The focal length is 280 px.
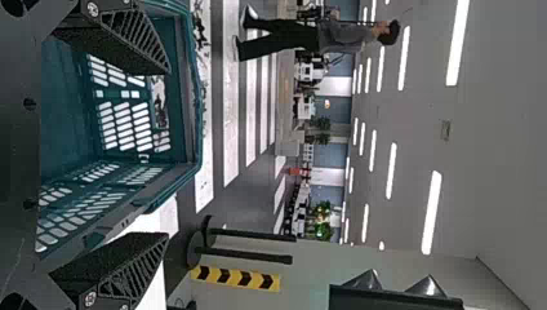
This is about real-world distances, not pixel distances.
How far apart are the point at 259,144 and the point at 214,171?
2.10 m

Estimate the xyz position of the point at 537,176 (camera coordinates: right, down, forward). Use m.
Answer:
(2.003, 0.171, 2.108)

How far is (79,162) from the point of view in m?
0.36

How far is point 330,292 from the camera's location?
1.60 metres

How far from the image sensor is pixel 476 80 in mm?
3015

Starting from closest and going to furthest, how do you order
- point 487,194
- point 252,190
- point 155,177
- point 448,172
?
point 155,177 < point 487,194 < point 448,172 < point 252,190

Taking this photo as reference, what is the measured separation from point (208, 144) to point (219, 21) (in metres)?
1.23

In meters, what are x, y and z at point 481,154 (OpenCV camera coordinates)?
(2.128, 0.006, 2.836)

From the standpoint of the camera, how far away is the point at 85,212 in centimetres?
25.4

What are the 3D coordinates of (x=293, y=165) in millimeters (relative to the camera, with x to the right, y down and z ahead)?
(744, 459, 10544)

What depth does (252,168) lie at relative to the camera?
4491 mm

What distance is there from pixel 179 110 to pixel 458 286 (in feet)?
9.37

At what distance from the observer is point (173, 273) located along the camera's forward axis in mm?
2169

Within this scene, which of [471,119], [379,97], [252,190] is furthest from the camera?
[379,97]

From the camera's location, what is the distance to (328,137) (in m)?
13.30

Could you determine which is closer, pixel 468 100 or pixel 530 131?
pixel 530 131

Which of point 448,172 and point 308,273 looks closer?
point 308,273

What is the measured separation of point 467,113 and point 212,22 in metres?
2.92

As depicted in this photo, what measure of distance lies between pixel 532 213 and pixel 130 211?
285.8 cm

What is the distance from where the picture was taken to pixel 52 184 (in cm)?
31.6

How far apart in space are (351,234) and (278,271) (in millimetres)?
8784

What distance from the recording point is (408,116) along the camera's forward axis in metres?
5.28
